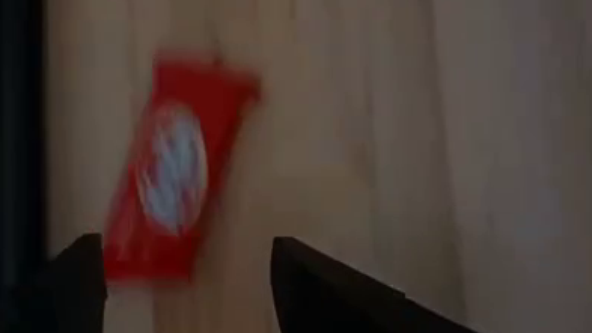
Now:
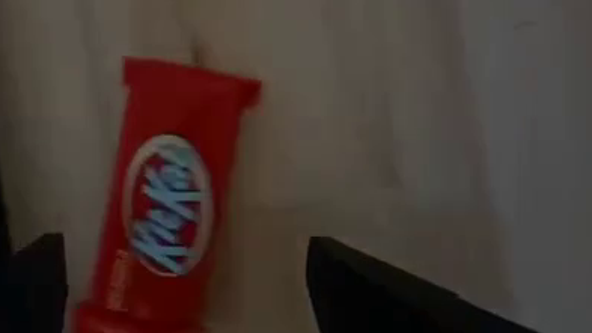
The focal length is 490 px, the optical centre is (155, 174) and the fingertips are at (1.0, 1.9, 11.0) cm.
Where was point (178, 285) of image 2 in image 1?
[174, 244]
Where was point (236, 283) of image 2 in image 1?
[224, 252]
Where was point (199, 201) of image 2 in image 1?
[199, 176]
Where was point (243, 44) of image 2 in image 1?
[252, 47]
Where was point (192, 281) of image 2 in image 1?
[185, 242]
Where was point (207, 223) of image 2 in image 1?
[202, 196]
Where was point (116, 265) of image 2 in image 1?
[127, 222]
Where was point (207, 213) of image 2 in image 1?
[203, 188]
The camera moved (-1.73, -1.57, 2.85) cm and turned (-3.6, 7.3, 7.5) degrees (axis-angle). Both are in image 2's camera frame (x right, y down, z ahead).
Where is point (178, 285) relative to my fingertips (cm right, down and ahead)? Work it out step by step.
In image 1: (174, 244)
Lens distortion: small
Corrected for the turn = (174, 244) rotated by (3.6, -7.3, -7.5) degrees = (119, 214)
Disparity in y = 214 - 285 = -71 px
Pixels from centre = 214 - 174 = 40 px
Depth = (focal length * move down - pixels from centre * move ahead) / disparity = (490 * (-1.57) - 40 * 2.85) / (-71) = (-769.3 - 114) / (-71) = -883.3 / (-71) = 12.4 cm
Right of the camera = (x - centre x) * depth / focal length = (178 - 155) * 12.4 / 490 = 0.6 cm
Down from the camera = (y - centre y) * depth / focal length = (285 - 174) * 12.4 / 490 = 2.8 cm
Offset = (right, down, depth) - fingertips = (0.6, 2.8, 12.4) - (1.0, 1.9, 11.0) = (-0.4, 0.9, 1.4) cm
If I closed now, would that point be between the fingertips? maybe
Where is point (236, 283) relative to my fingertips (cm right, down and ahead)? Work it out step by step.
In image 1: (224, 252)
Lens distortion: small
Corrected for the turn = (224, 252) rotated by (3.6, -7.3, -7.5) degrees = (168, 215)
Disparity in x = 168 - 236 = -68 px
Pixels from centre = 168 - 155 = 13 px
Depth = (focal length * move right - pixels from centre * move ahead) / disparity = (490 * (-1.73) - 13 * 2.85) / (-68) = (-847.7 - 37.05) / (-68) = -884.75 / (-68) = 13.0 cm
Right of the camera = (x - centre x) * depth / focal length = (236 - 155) * 13.0 / 490 = 2.1 cm
Down from the camera = (y - centre y) * depth / focal length = (283 - 174) * 13.0 / 490 = 2.9 cm
Offset = (right, down, depth) - fingertips = (2.1, 2.9, 13.0) - (1.0, 1.9, 11.0) = (1.1, 1.0, 2.0) cm
If I closed now, would that point be between the fingertips? no
